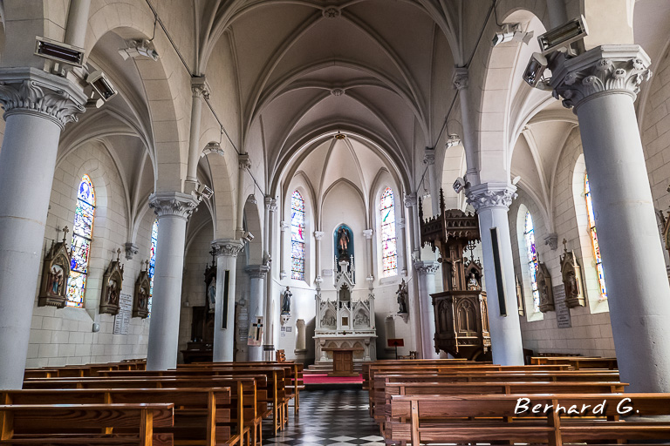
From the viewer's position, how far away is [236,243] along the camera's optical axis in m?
13.8

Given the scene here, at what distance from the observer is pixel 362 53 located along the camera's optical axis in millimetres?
16484

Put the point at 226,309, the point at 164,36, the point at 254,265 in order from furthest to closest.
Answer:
the point at 254,265 > the point at 226,309 > the point at 164,36

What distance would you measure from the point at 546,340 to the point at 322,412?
9.81 metres

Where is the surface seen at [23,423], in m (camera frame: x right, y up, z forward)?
(-2.02, -1.30, 3.04)

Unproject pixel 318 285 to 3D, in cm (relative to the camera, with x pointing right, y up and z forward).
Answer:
(-89, -342, 2572)

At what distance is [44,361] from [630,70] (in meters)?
13.8

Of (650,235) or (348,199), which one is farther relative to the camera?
(348,199)

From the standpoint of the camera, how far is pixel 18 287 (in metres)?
4.84

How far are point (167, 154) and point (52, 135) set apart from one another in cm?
452

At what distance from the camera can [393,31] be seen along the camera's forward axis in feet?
47.7

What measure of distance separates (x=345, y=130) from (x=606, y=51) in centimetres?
1685

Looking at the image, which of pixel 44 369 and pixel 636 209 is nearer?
pixel 636 209

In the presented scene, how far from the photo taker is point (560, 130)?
14.1m

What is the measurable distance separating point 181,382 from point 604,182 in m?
4.90

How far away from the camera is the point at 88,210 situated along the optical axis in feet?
49.5

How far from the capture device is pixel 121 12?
7.47 metres

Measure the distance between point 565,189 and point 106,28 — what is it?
42.0ft

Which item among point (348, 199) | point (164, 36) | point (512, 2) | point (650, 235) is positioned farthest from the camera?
point (348, 199)

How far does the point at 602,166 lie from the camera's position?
16.2ft

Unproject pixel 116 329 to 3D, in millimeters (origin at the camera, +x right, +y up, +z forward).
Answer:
(-7371, -3605, 15812)

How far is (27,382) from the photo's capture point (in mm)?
5121

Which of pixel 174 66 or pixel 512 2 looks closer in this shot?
pixel 512 2
